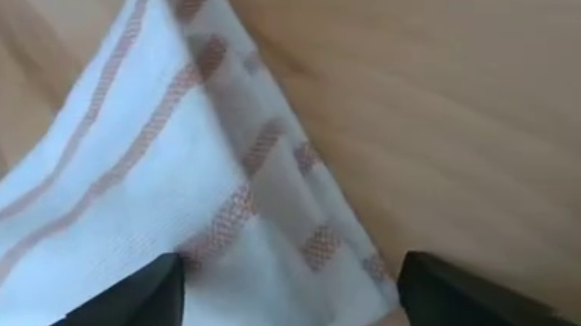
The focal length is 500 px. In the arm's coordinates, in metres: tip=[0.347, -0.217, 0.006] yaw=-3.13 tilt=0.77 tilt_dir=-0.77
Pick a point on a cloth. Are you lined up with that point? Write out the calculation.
Cloth: pixel (172, 166)
Going straight down, the gripper lands at: (315, 281)
Gap right in the image ~ -0.036 m
Gap up in the image ~ 0.030 m
Image right, in the arm's axes = (cos(yaw), sin(yaw)) = (cos(-3.13), sin(-3.13)) = (-1.000, -0.012)
Image up, in the arm's axes = (-sin(yaw), cos(yaw)) = (0.012, -1.000)
Move = gap right * image right + gap up * image up = -0.036 * (-1.000, -0.012) + 0.030 * (0.012, -1.000) = (0.036, -0.030) m
Goal = tip + move = (0.347, -0.217) + (0.036, -0.030) = (0.383, -0.247) m
Distance to move = sqrt(0.036**2 + (-0.030)**2) = 0.047 m
Lined up (within 0.02 m)? 0.047 >= 0.02, so no
